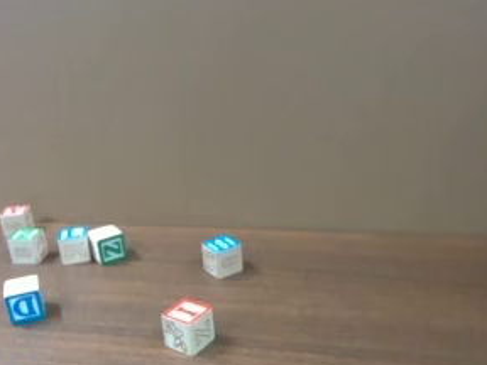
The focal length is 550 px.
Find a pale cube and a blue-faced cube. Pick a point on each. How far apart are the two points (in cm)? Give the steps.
Pale cube: pixel (188, 316), depth ≈ 42.7 cm
Blue-faced cube: pixel (26, 308), depth ≈ 48.3 cm
Offset in the image plane ≈ 15.0 cm
Depth offset = 48.3 - 42.7 = 5.6 cm
Total distance = sqrt(offset in the image plane^2 + depth offset^2) = sqrt(15.0^2 + 5.6^2) = 16.0 cm
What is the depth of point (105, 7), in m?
0.577
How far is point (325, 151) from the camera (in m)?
0.599
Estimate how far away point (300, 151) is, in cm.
60.5
